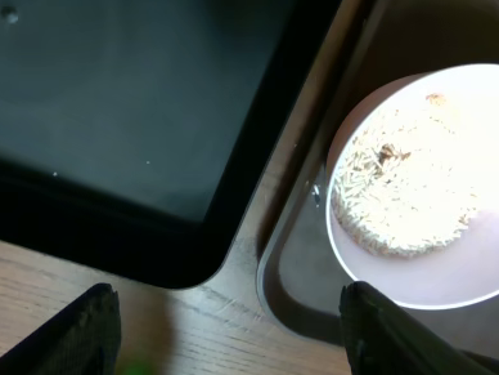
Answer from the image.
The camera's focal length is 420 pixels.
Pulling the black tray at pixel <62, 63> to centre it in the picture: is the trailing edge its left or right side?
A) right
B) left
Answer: B
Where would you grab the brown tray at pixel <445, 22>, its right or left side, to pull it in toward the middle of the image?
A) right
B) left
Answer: B
